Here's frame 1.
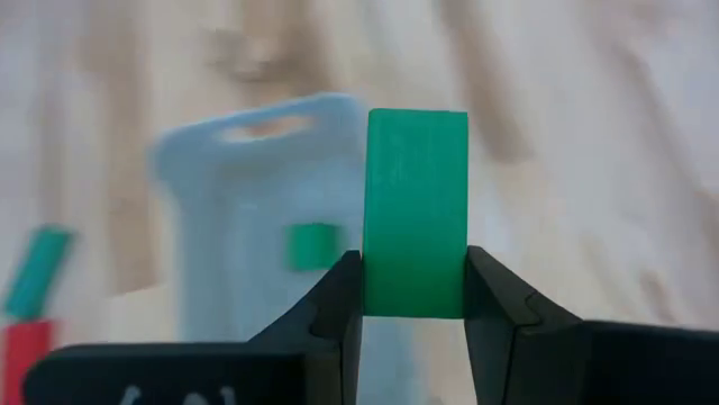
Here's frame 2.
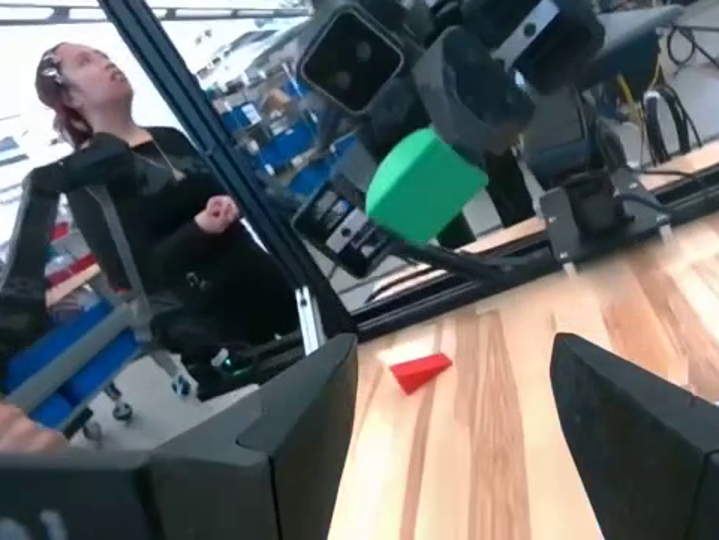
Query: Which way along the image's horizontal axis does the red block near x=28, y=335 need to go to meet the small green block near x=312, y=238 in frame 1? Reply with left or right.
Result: right
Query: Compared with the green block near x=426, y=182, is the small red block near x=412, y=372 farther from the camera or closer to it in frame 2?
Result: farther
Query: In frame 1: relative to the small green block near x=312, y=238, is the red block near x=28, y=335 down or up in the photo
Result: down
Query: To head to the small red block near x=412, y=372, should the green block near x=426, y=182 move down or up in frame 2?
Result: down
